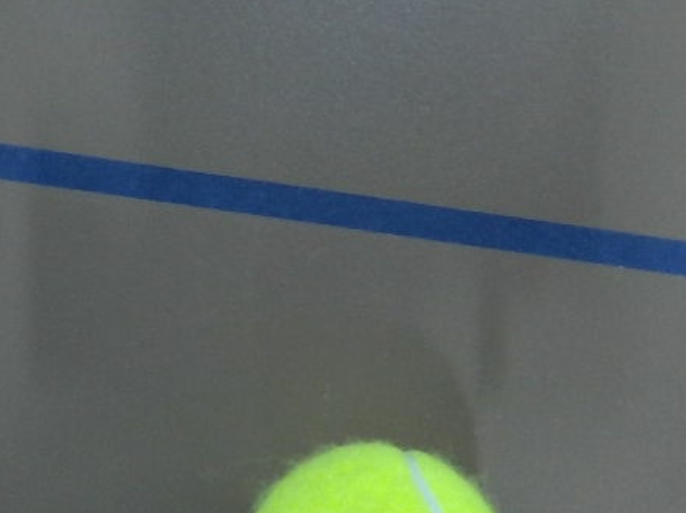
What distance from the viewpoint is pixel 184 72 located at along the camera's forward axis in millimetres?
205

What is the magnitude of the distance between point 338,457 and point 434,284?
0.06m

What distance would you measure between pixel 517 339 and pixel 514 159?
0.174 ft

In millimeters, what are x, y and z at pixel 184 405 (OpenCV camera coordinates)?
(-46, 44, 210)

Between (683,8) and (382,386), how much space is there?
14.1cm

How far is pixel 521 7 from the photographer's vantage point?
21.2 cm

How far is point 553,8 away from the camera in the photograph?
213 millimetres

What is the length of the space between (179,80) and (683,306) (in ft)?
0.53

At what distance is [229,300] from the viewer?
210 mm

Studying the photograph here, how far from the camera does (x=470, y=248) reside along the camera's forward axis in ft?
0.70

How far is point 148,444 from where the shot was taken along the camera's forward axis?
210 mm

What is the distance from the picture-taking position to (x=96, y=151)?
20.4 centimetres

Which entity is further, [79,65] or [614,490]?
[614,490]

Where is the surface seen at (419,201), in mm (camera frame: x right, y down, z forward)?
(22, -16, 213)

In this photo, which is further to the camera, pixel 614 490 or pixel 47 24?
pixel 614 490

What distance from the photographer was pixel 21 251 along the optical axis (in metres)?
0.20

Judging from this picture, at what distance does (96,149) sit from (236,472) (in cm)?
10.3

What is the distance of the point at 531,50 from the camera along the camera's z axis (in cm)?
21.3

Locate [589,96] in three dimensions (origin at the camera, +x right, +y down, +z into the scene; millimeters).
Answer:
(72, -47, 215)

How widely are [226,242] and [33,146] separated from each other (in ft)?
0.20
